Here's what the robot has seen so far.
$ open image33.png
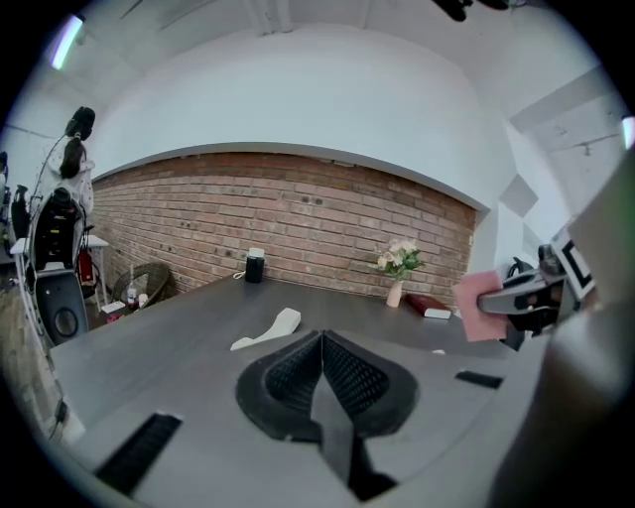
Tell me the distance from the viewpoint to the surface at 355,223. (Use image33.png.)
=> 0.757 m
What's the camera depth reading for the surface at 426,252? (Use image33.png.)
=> 0.769 m
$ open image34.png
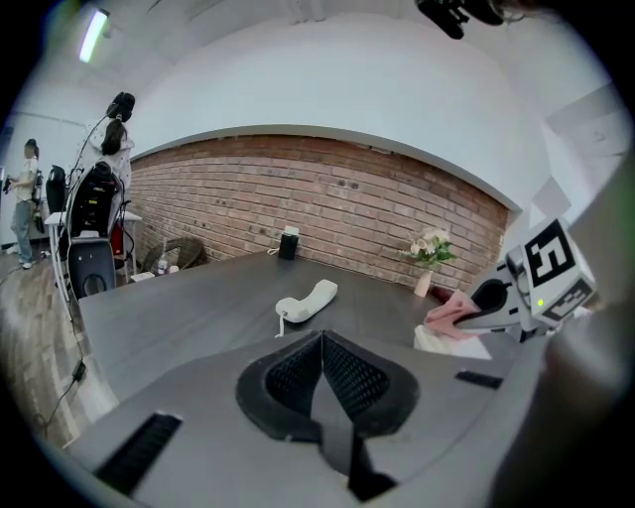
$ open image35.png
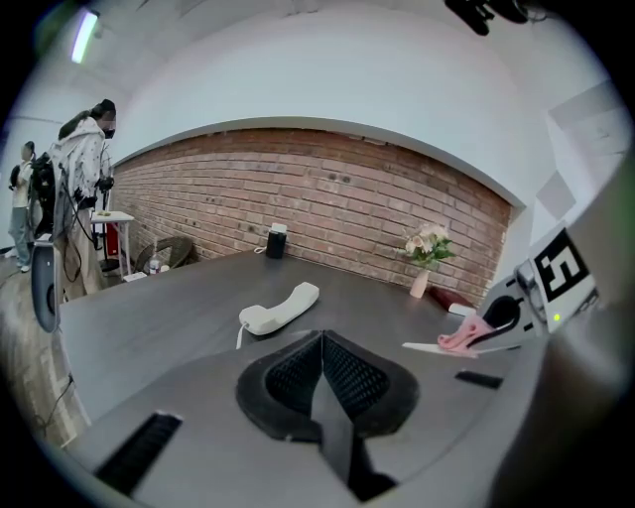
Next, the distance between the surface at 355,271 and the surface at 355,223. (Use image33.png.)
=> 0.251 m
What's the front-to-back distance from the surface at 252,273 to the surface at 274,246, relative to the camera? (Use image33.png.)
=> 0.125 m
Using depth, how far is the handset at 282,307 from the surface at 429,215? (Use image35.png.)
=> 0.780 m
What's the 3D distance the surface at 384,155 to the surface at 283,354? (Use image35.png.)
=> 0.856 m
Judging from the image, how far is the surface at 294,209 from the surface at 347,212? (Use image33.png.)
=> 0.279 m
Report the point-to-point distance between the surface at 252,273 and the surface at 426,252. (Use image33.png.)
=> 0.941 m
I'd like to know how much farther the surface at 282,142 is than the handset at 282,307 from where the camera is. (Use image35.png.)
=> 0.403 m
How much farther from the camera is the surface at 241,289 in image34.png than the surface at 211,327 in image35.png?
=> 0.130 m
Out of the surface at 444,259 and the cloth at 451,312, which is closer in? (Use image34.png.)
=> The cloth at 451,312
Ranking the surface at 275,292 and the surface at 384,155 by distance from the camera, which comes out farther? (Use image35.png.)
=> The surface at 384,155
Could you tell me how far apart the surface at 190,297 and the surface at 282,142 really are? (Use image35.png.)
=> 0.842 m
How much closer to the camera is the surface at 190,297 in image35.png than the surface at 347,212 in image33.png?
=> 0.504 m
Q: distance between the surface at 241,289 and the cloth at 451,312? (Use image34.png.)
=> 0.412 m
